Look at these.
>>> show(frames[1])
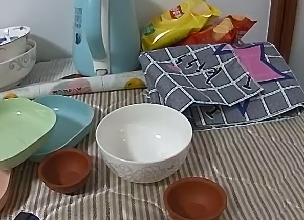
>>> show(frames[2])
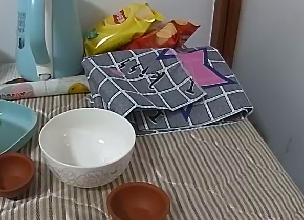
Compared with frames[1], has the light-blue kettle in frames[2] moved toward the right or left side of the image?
left
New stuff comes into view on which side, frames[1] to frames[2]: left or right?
right
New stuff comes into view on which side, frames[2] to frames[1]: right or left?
left
